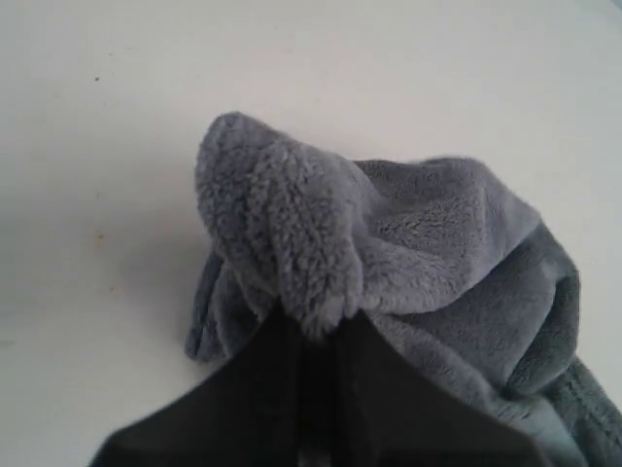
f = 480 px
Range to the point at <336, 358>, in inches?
about 3.4 inches
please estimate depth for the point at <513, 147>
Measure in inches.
about 16.3 inches
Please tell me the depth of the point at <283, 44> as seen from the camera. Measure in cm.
about 46.7 centimeters
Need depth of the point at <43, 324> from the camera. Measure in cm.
about 28.9 centimeters
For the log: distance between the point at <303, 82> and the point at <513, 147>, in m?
about 0.193 meters
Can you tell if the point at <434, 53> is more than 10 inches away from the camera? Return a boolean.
true
